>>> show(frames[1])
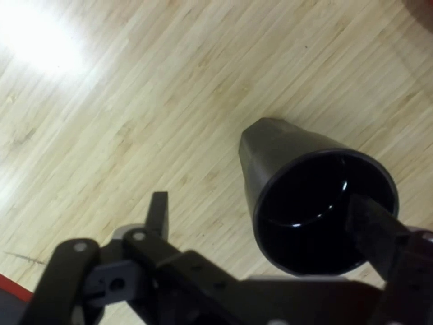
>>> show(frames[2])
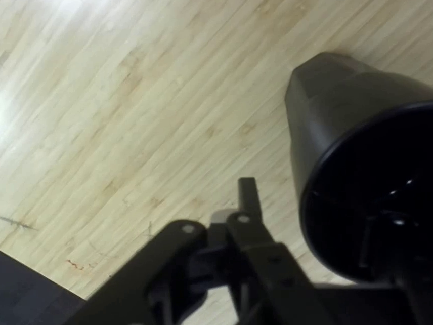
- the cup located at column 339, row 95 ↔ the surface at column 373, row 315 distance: 8.4 cm.
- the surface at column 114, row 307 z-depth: 8.7 cm.
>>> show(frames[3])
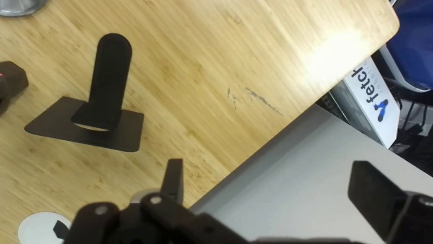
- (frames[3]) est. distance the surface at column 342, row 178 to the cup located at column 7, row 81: 48.3 cm.
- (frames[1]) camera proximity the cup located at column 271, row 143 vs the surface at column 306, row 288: The surface at column 306, row 288.
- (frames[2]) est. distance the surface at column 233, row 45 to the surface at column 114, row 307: 18.5 cm.
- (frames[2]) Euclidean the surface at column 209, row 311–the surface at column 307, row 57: 24.8 cm.
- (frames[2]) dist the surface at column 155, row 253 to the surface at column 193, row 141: 16.7 cm.
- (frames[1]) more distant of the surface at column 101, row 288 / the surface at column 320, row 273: The surface at column 320, row 273.
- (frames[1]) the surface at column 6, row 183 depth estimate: 29.9 cm.
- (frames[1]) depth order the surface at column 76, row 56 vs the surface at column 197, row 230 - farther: The surface at column 197, row 230.
